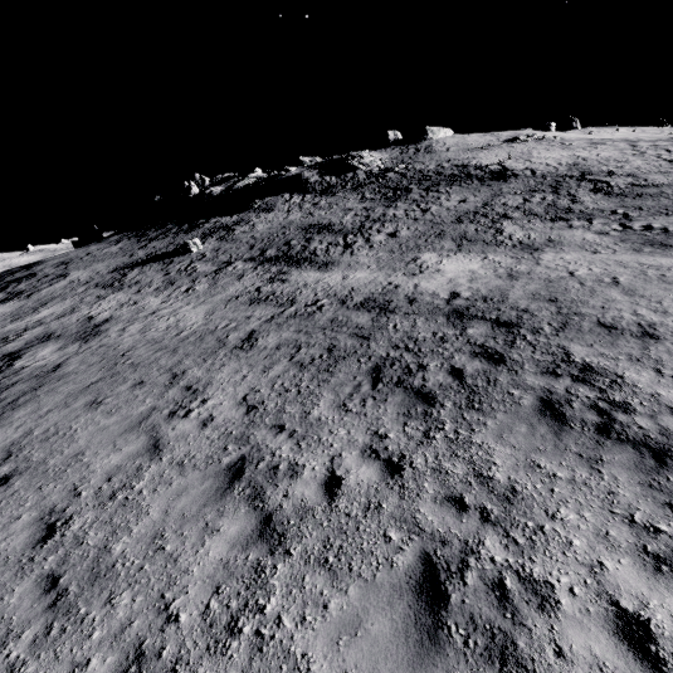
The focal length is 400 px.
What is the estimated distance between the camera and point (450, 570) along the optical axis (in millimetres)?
4647

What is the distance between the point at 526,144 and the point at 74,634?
57.8m

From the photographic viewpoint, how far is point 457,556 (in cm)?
480

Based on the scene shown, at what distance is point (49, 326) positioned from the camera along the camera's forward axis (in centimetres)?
2338

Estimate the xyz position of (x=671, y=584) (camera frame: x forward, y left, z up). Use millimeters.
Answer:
(3961, -3480, -2573)

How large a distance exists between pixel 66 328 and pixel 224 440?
18077 millimetres

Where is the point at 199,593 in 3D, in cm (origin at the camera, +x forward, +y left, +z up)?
(516, 171, -322)

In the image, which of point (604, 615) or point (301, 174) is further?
point (301, 174)

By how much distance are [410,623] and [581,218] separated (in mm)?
23383

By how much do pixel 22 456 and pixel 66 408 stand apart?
2264mm

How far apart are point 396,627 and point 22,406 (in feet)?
43.2

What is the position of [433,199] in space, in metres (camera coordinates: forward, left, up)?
(33.07, -8.12, 11.42)

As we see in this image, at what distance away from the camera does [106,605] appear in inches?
209

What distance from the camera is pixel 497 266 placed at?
16965 mm

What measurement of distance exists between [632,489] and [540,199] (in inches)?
1015

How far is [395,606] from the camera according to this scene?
173 inches

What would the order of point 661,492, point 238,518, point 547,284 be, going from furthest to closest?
point 547,284, point 238,518, point 661,492

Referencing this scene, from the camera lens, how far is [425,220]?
2748 centimetres

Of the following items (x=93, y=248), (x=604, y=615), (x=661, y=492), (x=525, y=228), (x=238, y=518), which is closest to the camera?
(x=604, y=615)

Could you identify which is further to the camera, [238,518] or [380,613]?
[238,518]

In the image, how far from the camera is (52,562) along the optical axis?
6306 mm

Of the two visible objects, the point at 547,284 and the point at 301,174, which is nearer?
the point at 547,284

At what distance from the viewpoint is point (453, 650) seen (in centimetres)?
384
